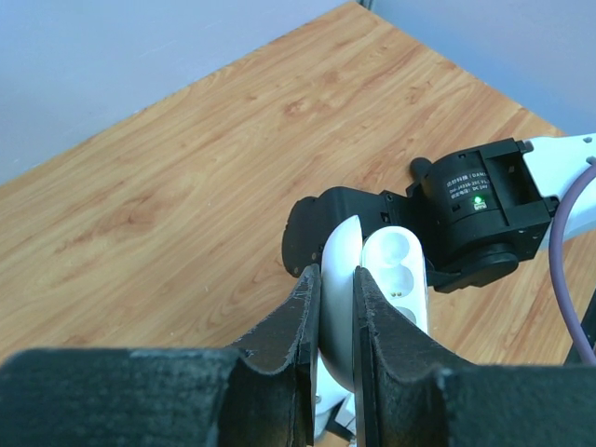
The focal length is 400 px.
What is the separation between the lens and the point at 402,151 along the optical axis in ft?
2.184

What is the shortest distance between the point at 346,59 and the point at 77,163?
1.648 ft

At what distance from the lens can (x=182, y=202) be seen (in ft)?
1.877

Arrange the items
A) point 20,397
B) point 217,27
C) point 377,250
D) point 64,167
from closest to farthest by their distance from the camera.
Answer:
1. point 20,397
2. point 377,250
3. point 64,167
4. point 217,27

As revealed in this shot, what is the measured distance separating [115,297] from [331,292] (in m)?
0.428

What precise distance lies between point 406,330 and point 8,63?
55.7 cm

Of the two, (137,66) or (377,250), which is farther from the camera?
(137,66)

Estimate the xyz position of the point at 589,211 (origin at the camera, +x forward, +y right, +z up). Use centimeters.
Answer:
(22.7, 17.8, 0.7)

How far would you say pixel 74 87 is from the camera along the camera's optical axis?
1.806ft

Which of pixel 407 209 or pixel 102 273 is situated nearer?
pixel 407 209

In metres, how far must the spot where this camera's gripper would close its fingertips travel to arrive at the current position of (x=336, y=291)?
0.015

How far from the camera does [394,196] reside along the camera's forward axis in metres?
0.280

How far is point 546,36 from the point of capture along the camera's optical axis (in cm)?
70.1

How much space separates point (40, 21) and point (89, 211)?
0.221 metres

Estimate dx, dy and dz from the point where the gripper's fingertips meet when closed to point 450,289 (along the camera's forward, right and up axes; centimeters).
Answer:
(12.0, 9.1, -2.7)

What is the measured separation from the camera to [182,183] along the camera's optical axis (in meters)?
0.588

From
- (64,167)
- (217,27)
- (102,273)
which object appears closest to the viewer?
(102,273)

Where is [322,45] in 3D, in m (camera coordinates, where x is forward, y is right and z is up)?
(0.794, 0.050, 0.351)

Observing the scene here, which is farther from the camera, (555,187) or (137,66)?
(137,66)

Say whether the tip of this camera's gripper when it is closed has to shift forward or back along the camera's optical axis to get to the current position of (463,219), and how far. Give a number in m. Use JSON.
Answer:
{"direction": "forward", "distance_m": 0.092}

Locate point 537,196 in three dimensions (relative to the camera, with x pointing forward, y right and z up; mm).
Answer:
(231, 146, 16)

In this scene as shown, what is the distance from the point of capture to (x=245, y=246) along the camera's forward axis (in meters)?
0.544

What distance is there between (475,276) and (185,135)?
510 mm

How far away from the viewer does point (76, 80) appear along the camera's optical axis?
0.547 metres

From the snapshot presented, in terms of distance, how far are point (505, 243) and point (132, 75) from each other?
22.13 inches

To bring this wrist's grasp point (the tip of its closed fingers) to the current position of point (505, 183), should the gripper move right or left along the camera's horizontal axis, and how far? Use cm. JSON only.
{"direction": "right", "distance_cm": 11.7}

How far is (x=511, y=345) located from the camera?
49.9 cm
